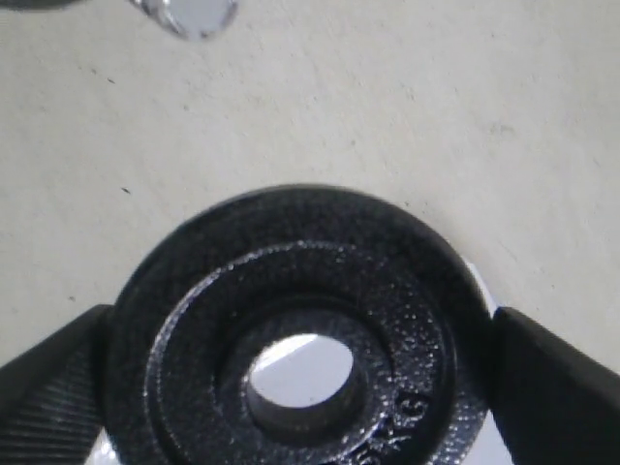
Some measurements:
point-to-point distance the black plate at (301, 330)–point (428, 139) (inches) = 9
distant one of point (503, 422), point (465, 22) = point (465, 22)
camera-to-black plate at (301, 330) distance (inches) = 4
